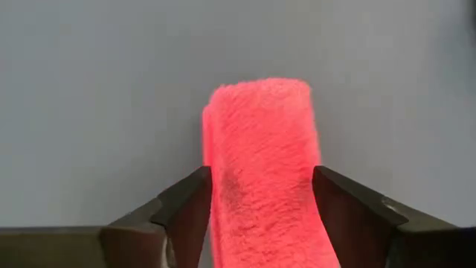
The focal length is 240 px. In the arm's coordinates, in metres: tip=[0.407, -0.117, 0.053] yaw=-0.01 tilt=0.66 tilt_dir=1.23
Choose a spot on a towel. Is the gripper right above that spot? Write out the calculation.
Towel: at (260, 171)
Where the gripper would land: (258, 179)
Gap right in the image ≈ 0.001 m
Gap up in the image ≈ 0.003 m
Image right, in the arm's axes = (cos(yaw), sin(yaw)) = (cos(-0.01), sin(-0.01)) = (1.000, -0.010)
Image up, in the arm's axes = (-sin(yaw), cos(yaw)) = (0.010, 1.000)
Move = gap right × image right + gap up × image up = 0.001 × (1.000, -0.010) + 0.003 × (0.010, 1.000) = (0.001, 0.003) m
New position = tip + move = (0.407, -0.117) + (0.001, 0.003) = (0.408, -0.114) m
Distance to move = √(0.001² + 0.003²) = 0.003 m
Lined up (within 0.02 m)? 0.003 < 0.02, so yes
